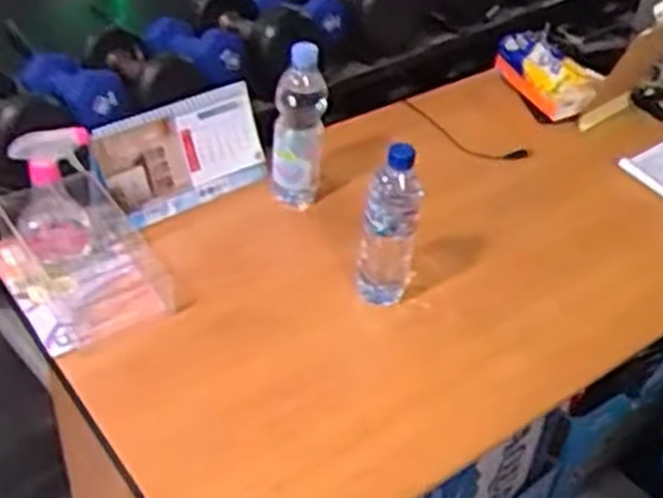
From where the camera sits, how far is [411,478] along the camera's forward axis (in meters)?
0.985

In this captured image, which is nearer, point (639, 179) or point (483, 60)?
point (639, 179)

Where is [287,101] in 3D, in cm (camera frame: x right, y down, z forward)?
(-6.2, -20.8, 124.1)

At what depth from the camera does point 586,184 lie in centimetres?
150.0

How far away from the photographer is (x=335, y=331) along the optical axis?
1133 millimetres

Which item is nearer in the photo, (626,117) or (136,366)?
(136,366)

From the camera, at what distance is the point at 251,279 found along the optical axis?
1219 mm

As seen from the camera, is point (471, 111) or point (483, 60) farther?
point (483, 60)

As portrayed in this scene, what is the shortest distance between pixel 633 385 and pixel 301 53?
3.078 feet

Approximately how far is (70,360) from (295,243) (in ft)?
1.196

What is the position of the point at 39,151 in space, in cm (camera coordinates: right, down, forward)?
(-35.3, -11.7, 107.4)

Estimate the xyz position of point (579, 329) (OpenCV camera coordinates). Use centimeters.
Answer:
(33.6, 10.9, 118.1)

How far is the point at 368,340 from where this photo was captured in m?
1.130

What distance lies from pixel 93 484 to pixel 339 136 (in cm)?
80.3

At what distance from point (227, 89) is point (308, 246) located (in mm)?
281

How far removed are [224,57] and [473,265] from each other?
0.524 m

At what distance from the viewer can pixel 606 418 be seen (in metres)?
1.706

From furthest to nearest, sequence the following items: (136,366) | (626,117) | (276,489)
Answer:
(626,117) > (136,366) > (276,489)

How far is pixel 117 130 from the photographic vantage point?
47.96 inches

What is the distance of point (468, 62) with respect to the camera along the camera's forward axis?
184.3 cm

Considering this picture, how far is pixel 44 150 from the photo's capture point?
42.25 inches

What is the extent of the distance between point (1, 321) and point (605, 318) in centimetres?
161.6

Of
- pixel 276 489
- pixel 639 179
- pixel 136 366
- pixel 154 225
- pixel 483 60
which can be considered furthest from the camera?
pixel 483 60
